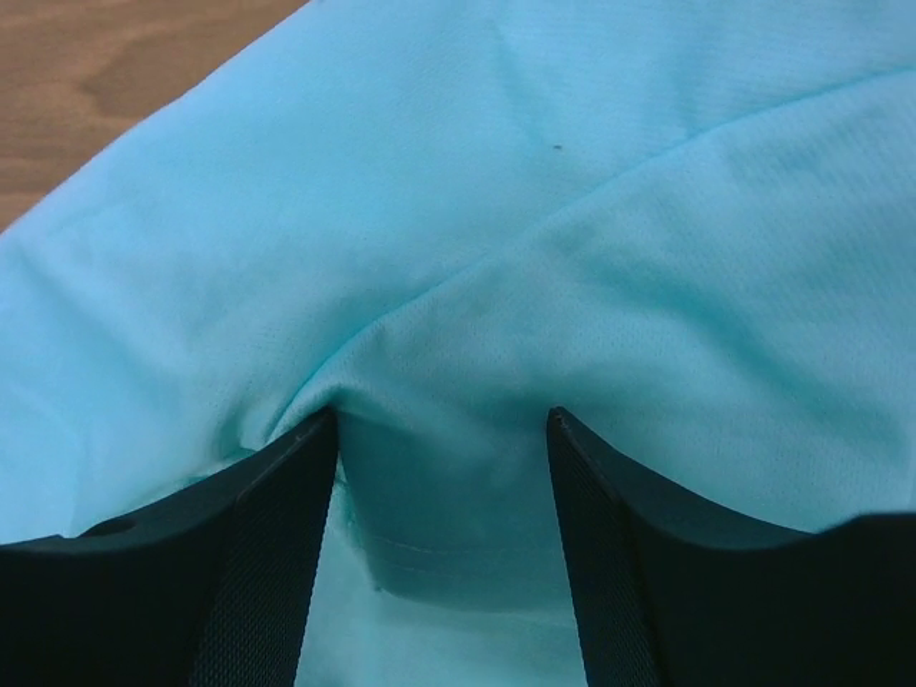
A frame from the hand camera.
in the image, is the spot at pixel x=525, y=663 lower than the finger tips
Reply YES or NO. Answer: YES.
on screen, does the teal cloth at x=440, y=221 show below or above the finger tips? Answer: Above.
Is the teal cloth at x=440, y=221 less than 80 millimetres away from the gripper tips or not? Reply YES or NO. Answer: YES.
